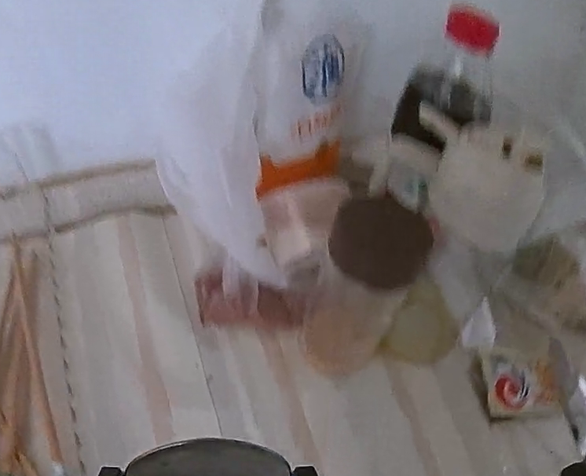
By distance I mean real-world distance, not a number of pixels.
point-to-point distance the spot at (467, 230)–the spot at (302, 202)	0.099 m
the spot at (241, 31) range from camera	0.285 m
the spot at (187, 31) depth value	0.305 m
proximity winner the spot at (467, 230) vs the spot at (0, 326)	the spot at (467, 230)
closer to camera (the spot at (439, 227) vs the spot at (127, 338))	the spot at (439, 227)
